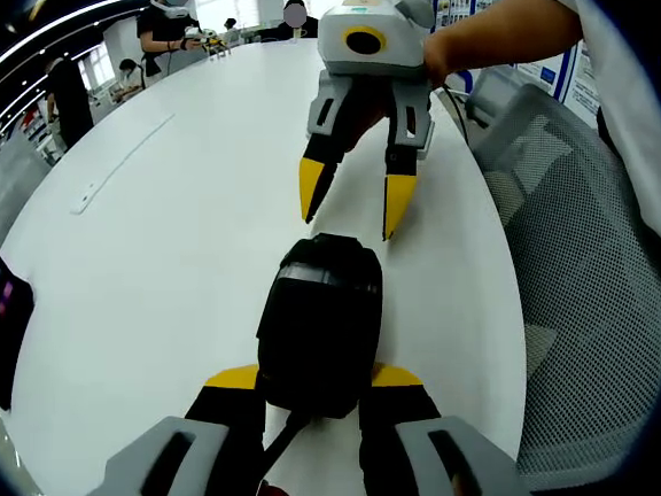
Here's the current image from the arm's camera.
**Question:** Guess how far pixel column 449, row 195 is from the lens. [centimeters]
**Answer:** 24.6 centimeters

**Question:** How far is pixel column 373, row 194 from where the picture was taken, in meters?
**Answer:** 0.241 meters

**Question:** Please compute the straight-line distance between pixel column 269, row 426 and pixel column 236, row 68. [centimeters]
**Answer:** 97.1 centimeters

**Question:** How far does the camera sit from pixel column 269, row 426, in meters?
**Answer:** 0.121 meters

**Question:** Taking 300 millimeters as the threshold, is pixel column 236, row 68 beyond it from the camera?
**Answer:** Yes

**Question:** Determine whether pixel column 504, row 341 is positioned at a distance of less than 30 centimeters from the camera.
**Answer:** Yes

